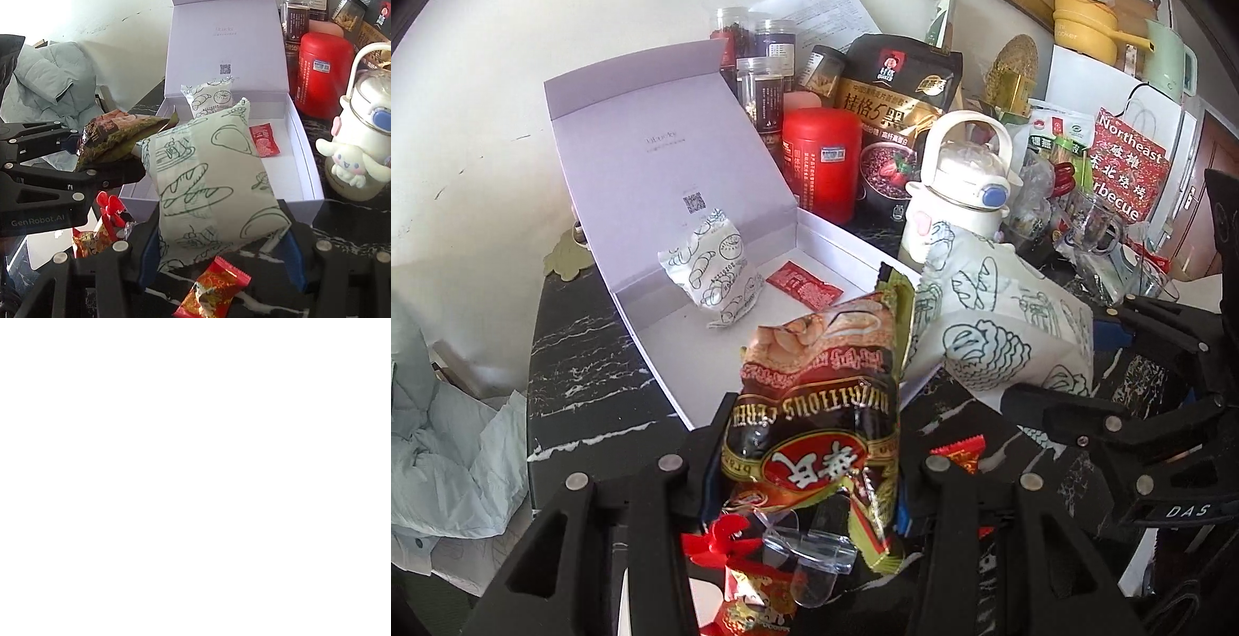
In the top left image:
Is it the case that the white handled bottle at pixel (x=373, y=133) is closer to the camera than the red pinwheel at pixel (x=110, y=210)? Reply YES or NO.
YES.
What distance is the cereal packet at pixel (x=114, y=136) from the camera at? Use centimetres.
14.2
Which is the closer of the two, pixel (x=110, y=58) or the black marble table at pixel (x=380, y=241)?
black marble table at pixel (x=380, y=241)
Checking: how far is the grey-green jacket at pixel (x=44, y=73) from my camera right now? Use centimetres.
61.6
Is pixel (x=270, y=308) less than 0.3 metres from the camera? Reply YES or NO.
YES.
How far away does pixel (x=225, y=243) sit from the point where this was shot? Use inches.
3.6
